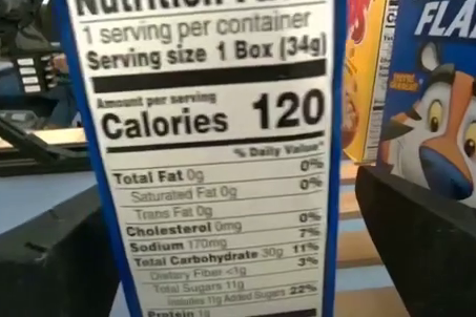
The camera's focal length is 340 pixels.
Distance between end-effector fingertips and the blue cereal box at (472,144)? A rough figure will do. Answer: That's about 0.06 m.
